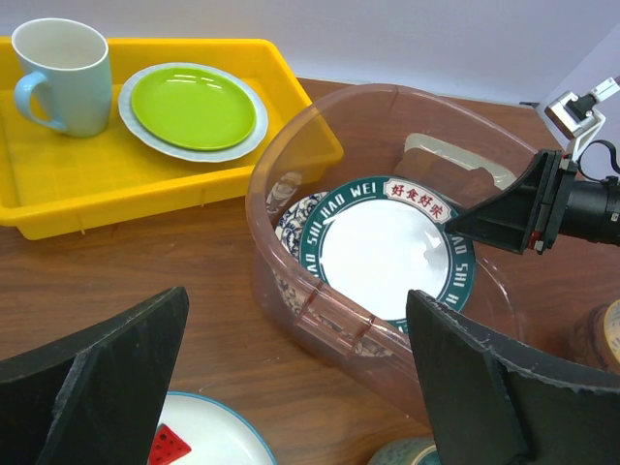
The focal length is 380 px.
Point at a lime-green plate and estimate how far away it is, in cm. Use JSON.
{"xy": [195, 108], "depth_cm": 48.1}
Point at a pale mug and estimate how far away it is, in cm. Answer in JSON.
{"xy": [61, 52], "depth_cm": 39.8}
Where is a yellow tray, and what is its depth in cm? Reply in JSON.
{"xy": [63, 184], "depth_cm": 40.5}
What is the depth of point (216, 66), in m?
0.550
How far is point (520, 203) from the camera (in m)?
0.370
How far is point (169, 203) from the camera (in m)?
0.411
